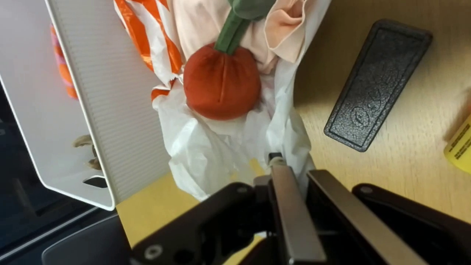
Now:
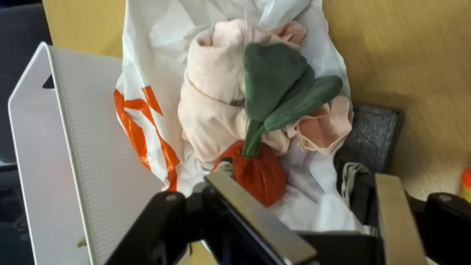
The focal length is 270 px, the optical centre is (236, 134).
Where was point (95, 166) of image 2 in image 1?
[94, 69]
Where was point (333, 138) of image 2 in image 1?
moved
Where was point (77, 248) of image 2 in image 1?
[74, 148]
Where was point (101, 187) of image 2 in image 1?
[102, 92]
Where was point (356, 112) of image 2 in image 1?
[385, 31]
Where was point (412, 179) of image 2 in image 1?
[420, 105]
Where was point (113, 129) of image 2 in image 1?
[107, 27]
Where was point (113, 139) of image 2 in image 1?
[109, 39]
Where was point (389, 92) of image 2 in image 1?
[425, 12]
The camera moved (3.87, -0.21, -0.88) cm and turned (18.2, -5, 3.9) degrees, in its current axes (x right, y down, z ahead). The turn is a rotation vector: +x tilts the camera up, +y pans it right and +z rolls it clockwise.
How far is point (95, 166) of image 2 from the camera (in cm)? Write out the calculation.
Same point in image 1: (94, 69)
Lens distortion: small
With the camera's turn undone = (94, 69) rotated by (-18.2, 5, -3.9) degrees = (124, 165)
Disparity in x = 124 - 95 = 29 px
Pixels from centre = 124 - 236 = -112 px
Depth = (focal length × move right - pixels from centre × move ahead) / disparity = (270 × 3.87 - (-112) × (-0.88)) / 29 = (1044.9 - 98.56) / 29 = 946.34 / 29 = 32.6 cm
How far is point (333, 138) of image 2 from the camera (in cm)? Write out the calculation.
Same point in image 1: it moved, so can't triangulate
Depth ≈ 24.7 cm
